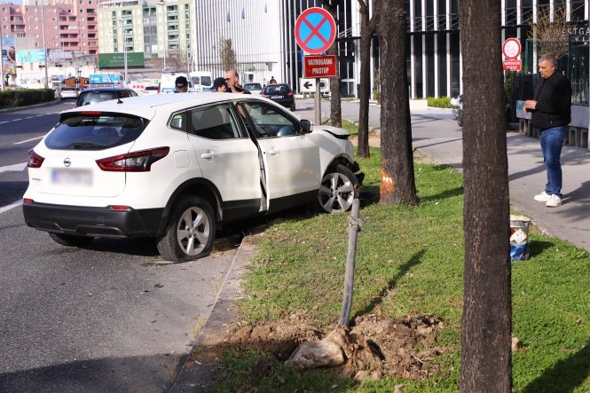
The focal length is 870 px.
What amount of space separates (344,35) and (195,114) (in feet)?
212

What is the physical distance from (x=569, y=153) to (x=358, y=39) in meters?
52.4

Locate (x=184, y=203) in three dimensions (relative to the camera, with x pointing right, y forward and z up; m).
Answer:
(-1.12, 8.79, -0.07)

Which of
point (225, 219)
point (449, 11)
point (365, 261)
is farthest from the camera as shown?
point (449, 11)

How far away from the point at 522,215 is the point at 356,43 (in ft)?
203

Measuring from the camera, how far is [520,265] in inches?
293

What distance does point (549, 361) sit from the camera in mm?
5076

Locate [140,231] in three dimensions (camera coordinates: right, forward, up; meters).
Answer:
(-1.50, 8.46, -0.34)

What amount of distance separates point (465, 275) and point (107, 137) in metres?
5.29

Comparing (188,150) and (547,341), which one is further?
(188,150)

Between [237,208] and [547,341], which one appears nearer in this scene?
[547,341]

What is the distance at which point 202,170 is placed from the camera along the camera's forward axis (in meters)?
8.99

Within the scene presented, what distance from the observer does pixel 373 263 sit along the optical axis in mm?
7777

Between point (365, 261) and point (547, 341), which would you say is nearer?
point (547, 341)

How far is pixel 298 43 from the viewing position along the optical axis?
48.3ft

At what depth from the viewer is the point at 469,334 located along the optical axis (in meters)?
4.14

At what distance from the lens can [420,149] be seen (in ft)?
65.9

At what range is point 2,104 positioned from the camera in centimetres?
5596

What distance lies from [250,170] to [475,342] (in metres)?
5.78

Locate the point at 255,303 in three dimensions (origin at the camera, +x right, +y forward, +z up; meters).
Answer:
(-0.30, 6.72, -0.82)

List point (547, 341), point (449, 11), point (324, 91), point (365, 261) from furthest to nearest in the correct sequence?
point (324, 91) → point (449, 11) → point (365, 261) → point (547, 341)

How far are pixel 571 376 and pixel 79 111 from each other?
5875 mm

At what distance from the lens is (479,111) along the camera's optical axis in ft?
13.0
